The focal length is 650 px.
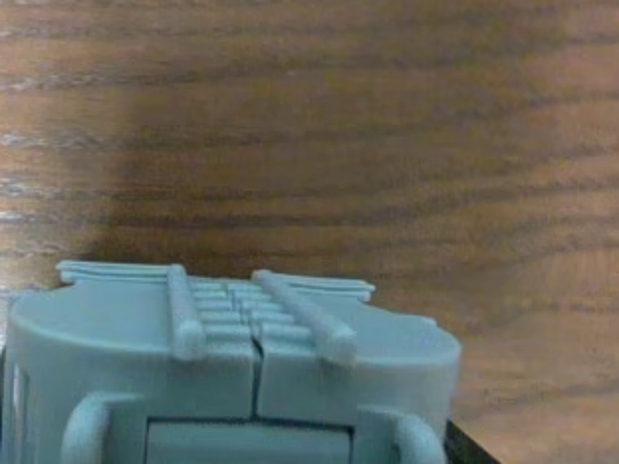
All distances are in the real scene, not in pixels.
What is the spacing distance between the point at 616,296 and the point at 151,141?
0.096 m

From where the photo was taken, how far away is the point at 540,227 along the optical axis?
0.135m

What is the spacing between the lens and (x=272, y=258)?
12.3cm

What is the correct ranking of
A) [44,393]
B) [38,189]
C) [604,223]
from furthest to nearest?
[604,223], [38,189], [44,393]

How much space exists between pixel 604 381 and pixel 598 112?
5.3 centimetres

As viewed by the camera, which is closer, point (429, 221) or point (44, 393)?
point (44, 393)

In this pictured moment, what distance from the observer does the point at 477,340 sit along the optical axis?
133 millimetres

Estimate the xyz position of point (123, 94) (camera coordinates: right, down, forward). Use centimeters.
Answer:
(-3.4, -2.5, 11.4)

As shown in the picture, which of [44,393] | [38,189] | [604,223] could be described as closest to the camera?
[44,393]

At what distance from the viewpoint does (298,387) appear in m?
0.071

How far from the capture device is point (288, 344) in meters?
0.073

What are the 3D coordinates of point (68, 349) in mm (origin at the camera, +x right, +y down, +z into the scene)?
(-26, 13, 66)

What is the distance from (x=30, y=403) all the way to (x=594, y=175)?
0.373ft

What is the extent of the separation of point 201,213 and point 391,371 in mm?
57

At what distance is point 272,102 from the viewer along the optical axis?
0.397 ft

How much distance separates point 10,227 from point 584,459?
122mm

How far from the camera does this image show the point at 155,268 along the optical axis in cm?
11.4

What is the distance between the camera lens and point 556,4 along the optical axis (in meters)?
0.133

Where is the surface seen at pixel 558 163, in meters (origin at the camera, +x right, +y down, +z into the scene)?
(0.047, -0.013, 0.135)

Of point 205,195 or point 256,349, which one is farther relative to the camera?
point 205,195

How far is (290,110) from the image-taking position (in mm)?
122

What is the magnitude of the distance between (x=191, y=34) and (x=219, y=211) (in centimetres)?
3.3

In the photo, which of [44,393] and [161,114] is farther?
[161,114]
